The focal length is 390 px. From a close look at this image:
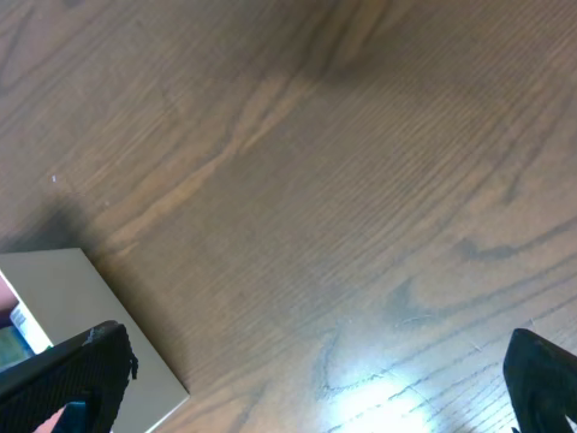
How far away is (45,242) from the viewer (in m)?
0.428

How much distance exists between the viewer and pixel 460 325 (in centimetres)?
31.0

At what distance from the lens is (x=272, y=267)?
14.01 inches

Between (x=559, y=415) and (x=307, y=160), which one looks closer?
(x=559, y=415)

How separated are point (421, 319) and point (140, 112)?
331 mm

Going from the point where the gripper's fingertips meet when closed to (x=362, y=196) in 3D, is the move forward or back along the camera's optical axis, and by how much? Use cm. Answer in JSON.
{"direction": "forward", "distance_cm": 24.0}

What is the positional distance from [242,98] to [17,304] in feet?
1.009

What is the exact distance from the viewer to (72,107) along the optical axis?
422mm

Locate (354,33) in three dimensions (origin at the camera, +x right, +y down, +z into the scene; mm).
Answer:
(58, -162, 339)

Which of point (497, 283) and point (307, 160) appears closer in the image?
point (497, 283)

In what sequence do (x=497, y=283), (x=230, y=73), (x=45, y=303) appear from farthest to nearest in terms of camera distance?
(x=230, y=73), (x=45, y=303), (x=497, y=283)

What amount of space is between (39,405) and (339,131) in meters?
0.304

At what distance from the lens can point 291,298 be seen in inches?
13.79

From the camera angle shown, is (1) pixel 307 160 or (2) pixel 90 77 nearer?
(1) pixel 307 160

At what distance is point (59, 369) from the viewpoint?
0.077 metres

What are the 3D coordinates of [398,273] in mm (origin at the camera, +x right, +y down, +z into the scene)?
(94, 48, 325)

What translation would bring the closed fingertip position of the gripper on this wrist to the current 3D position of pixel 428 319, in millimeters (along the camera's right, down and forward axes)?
(111, 51, 222)

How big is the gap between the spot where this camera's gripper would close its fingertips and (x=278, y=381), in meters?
0.282

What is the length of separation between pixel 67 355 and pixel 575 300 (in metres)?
0.339

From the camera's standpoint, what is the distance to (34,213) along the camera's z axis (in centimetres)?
43.3

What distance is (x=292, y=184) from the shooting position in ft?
1.156

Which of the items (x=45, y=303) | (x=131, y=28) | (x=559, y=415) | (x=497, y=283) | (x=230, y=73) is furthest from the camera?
(x=131, y=28)

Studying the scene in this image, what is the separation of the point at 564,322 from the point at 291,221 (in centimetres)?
23.4

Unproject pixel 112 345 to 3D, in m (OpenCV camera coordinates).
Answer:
(-0.041, 0.030, 0.094)

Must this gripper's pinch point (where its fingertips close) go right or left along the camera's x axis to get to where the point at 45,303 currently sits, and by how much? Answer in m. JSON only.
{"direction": "left", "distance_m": 0.204}

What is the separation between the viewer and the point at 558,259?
0.291 meters

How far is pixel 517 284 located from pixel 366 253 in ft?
0.402
